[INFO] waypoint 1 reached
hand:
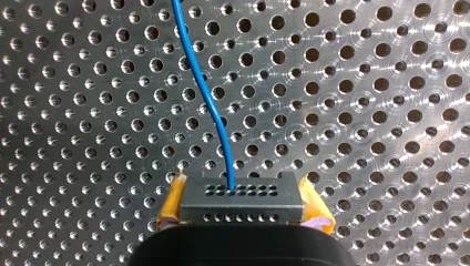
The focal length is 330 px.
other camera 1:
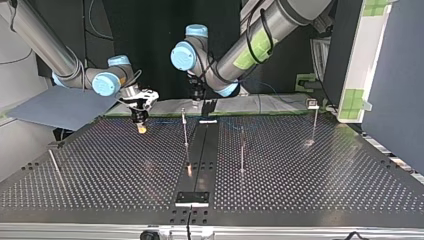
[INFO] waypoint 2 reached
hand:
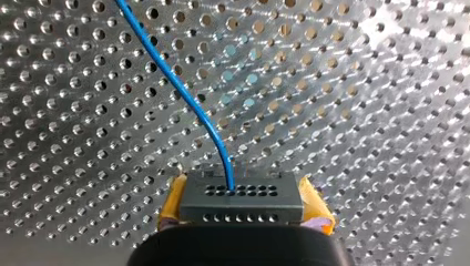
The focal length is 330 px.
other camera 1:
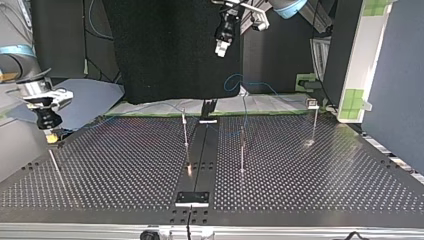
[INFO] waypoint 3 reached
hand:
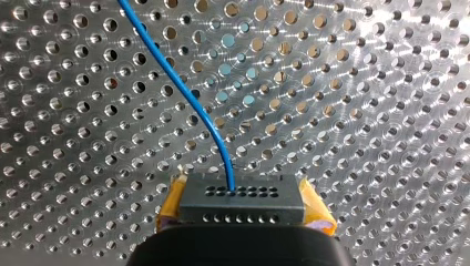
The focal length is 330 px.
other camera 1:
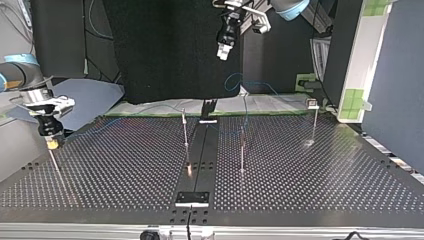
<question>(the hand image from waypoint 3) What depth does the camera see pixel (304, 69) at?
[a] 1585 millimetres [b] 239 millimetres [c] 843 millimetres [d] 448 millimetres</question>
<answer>[b] 239 millimetres</answer>
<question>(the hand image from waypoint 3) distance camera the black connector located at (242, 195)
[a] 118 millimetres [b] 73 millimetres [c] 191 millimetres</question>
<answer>[a] 118 millimetres</answer>
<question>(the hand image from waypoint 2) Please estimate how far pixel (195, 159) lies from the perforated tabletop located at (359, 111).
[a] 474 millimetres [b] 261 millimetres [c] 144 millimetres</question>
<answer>[c] 144 millimetres</answer>
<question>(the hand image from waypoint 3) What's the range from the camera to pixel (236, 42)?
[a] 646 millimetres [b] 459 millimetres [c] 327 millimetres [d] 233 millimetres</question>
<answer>[d] 233 millimetres</answer>
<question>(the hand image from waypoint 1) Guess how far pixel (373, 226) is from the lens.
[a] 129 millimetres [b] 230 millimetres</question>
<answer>[b] 230 millimetres</answer>
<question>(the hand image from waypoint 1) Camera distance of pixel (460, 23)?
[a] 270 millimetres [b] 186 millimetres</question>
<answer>[b] 186 millimetres</answer>
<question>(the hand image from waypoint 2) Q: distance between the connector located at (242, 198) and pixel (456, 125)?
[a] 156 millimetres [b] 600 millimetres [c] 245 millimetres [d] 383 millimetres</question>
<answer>[c] 245 millimetres</answer>
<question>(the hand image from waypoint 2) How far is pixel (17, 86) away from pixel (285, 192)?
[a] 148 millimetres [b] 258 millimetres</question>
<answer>[b] 258 millimetres</answer>
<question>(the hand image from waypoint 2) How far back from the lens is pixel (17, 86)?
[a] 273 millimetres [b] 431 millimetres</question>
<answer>[a] 273 millimetres</answer>
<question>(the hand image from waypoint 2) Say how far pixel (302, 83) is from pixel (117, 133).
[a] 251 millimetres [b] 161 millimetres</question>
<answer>[b] 161 millimetres</answer>
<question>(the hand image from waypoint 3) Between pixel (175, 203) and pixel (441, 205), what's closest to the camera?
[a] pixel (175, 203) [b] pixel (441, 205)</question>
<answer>[a] pixel (175, 203)</answer>
